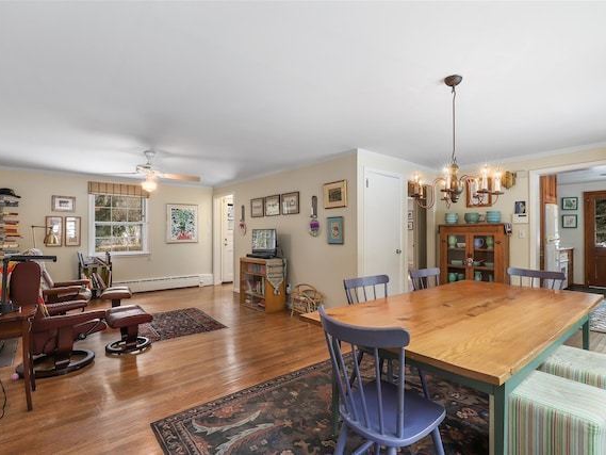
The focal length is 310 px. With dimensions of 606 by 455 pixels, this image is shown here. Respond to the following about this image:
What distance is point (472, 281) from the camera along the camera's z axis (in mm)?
3204

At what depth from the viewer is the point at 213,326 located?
13.6 ft

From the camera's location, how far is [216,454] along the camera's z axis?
1.78 m

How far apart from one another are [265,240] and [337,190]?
168 cm

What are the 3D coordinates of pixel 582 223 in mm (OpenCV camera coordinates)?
(5760, -85, 6164)

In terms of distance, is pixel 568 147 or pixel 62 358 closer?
pixel 62 358

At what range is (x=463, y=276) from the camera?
15.6 ft

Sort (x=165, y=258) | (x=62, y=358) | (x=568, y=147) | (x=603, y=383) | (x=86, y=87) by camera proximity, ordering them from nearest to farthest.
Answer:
(x=603, y=383) < (x=86, y=87) < (x=62, y=358) < (x=568, y=147) < (x=165, y=258)

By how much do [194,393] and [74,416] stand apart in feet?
2.52

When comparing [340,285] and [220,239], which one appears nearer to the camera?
[340,285]

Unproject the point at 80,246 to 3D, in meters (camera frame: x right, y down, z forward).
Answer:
(-4.10, 0.36, 5.93)

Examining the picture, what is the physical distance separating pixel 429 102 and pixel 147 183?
3341 millimetres

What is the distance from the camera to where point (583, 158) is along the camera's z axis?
12.3 ft

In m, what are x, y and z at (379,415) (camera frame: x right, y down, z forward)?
(0.31, 0.76, 1.25)

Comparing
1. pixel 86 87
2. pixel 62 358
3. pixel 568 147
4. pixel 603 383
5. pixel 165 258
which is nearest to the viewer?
pixel 603 383

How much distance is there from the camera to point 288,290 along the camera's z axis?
17.2ft

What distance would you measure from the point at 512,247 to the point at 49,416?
17.3 ft

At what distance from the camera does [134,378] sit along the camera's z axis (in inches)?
108

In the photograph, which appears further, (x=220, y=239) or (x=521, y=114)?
(x=220, y=239)

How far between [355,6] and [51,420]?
3129mm

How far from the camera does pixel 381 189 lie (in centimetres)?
443

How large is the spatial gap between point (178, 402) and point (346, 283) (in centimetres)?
153

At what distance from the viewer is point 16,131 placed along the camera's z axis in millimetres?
3482
